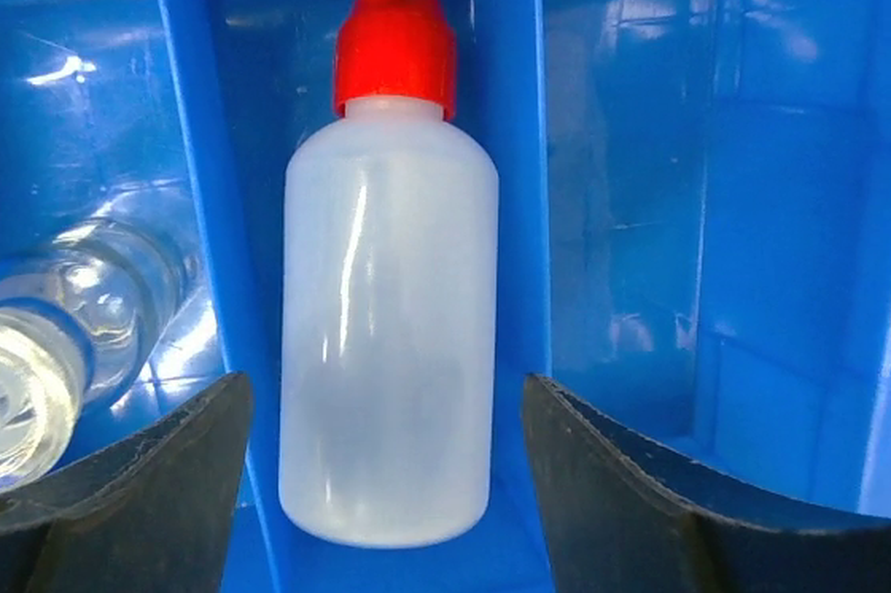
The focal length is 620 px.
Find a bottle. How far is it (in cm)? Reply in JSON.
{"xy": [390, 188], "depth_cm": 15.2}
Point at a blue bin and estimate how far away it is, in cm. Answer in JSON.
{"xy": [684, 85], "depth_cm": 20.8}
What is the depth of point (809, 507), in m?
0.07
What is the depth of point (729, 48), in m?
0.20
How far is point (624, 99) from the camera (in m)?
0.21
